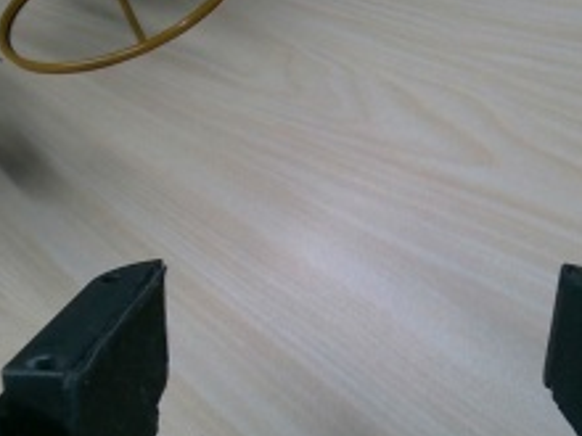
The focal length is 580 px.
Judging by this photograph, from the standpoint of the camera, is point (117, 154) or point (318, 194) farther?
point (117, 154)

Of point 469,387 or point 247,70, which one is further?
point 247,70

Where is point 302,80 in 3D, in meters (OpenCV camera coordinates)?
(0.006, -0.063, 0.271)

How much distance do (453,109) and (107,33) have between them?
0.216 m

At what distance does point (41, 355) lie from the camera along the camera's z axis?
0.222ft

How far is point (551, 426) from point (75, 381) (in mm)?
132

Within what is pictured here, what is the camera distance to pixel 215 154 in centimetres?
25.3

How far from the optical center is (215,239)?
0.221 m

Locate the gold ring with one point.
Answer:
(123, 3)

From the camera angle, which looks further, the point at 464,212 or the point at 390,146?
the point at 390,146

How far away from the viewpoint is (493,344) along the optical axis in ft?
0.547

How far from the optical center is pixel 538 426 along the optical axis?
0.149 meters

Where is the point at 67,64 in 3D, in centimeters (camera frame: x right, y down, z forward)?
(-12.4, -8.5, 32.6)

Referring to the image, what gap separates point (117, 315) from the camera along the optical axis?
3.04 inches

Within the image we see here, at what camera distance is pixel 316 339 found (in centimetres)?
18.3

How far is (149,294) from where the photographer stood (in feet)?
0.283

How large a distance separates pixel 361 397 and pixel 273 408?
0.087 ft

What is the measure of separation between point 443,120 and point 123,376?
0.614ft
